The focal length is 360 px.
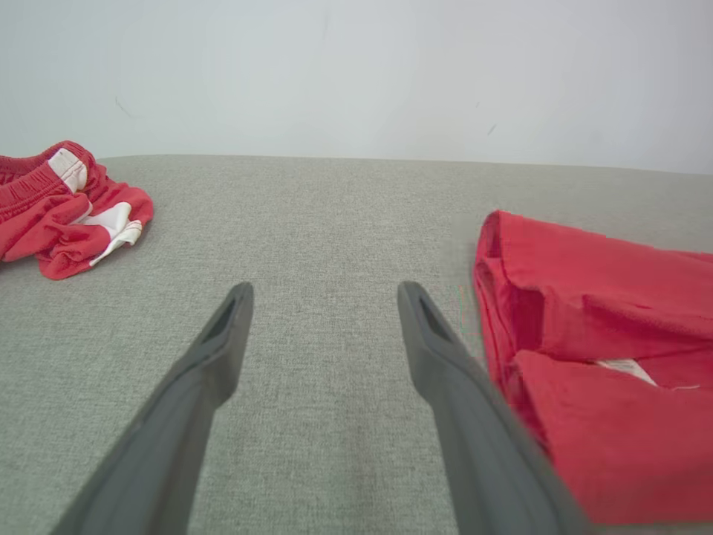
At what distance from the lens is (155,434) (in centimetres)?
5.8

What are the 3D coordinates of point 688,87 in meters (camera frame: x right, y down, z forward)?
(0.515, -0.280, 0.587)

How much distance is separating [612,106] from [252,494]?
0.724 meters

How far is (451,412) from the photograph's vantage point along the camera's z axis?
0.075 metres

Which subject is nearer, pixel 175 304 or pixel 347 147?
pixel 175 304

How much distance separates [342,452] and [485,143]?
580mm

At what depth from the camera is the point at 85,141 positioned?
55.1cm

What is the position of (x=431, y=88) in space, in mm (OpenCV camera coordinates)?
(111, -269, 563)

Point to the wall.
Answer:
(321, 75)

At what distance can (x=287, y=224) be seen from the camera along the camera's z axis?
0.930ft

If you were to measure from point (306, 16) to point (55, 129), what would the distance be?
439 millimetres

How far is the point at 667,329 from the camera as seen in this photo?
195mm

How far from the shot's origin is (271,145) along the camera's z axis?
58.5 cm

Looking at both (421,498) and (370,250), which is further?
(370,250)

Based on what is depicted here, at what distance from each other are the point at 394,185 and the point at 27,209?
30.4cm

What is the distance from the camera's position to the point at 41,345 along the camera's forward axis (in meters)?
0.181

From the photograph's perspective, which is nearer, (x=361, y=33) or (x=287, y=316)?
(x=287, y=316)

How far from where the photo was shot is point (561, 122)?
1.989ft
